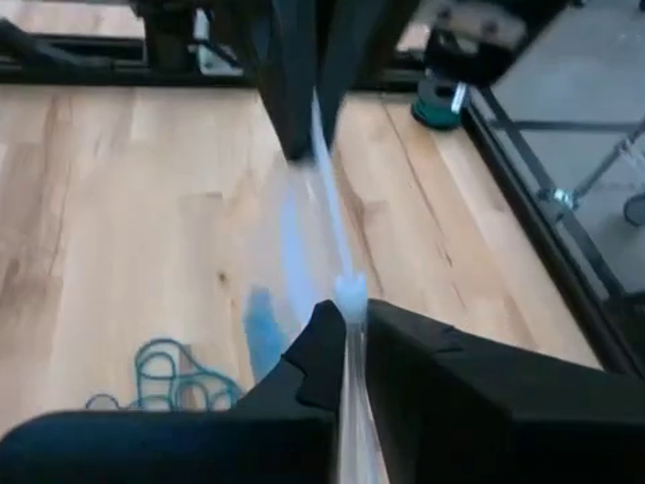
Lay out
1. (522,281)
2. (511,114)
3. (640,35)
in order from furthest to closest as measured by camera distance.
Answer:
(640,35)
(511,114)
(522,281)

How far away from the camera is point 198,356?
0.33 meters

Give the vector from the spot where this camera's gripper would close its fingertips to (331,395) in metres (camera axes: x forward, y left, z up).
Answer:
(-0.049, 0.004, -0.003)

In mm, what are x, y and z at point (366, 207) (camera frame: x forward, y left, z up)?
(450, -44, 35)

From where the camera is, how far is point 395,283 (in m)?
0.40

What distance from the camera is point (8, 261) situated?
13.40 inches

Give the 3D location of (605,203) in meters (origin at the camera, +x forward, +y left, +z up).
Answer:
(1.641, -1.042, 0.141)

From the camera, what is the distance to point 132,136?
0.45 m

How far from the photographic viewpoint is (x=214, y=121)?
0.49 meters

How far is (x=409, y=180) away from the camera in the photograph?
486 millimetres

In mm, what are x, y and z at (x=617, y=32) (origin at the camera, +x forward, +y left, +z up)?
(2653, -1754, 1245)

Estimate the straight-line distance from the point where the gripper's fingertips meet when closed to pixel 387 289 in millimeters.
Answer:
291

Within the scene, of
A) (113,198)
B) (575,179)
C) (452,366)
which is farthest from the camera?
(575,179)

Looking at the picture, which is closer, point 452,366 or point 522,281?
point 452,366

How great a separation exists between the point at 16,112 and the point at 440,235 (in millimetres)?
459

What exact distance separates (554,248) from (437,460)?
0.45 metres

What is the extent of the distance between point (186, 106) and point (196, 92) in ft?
0.10

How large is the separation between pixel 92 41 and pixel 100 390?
16.32 inches

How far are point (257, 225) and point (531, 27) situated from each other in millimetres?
288

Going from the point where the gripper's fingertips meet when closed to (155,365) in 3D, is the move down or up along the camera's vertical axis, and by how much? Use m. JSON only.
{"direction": "down", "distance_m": 0.072}

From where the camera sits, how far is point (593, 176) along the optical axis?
135.1cm

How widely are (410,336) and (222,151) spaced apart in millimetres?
419

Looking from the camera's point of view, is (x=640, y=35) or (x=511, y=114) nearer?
(x=511, y=114)

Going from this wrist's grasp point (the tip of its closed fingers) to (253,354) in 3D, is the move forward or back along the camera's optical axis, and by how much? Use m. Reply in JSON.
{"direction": "forward", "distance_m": 0.225}

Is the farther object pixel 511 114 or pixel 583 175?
pixel 511 114

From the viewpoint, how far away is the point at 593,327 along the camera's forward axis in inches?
15.78

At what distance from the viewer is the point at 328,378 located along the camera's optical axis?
66 millimetres
